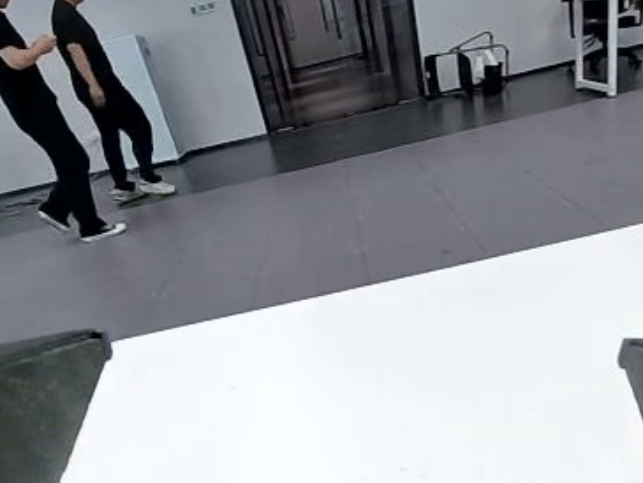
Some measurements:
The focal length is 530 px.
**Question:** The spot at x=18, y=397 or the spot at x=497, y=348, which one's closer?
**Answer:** The spot at x=18, y=397 is the nearer one.

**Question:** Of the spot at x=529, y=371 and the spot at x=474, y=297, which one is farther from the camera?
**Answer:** The more distant is the spot at x=474, y=297.

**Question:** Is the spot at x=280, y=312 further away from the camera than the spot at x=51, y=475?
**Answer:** Yes.

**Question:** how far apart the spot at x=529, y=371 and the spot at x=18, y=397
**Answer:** Somewhere around 27.6 cm.

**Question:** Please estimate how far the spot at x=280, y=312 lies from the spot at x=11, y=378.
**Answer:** That's roughly 36.8 cm.

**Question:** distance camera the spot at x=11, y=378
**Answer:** I'd estimate 7.4 cm.

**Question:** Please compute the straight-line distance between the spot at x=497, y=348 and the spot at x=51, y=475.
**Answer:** The distance is about 28.6 cm.

